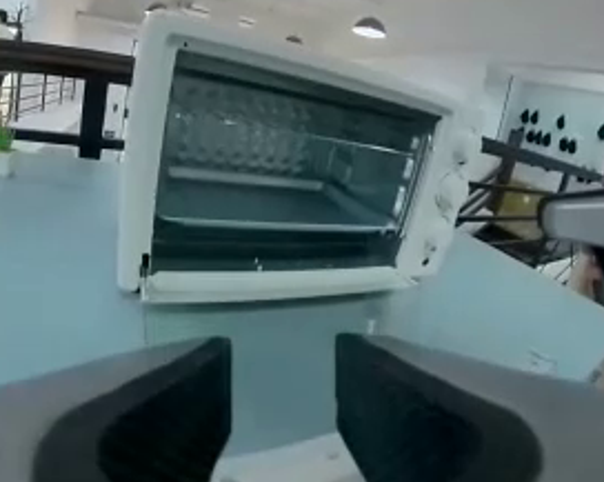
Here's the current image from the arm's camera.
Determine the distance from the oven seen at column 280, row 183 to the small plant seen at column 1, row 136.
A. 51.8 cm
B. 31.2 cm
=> A. 51.8 cm
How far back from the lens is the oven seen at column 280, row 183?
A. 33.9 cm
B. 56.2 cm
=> B. 56.2 cm
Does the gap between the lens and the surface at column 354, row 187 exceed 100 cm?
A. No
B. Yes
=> A. No
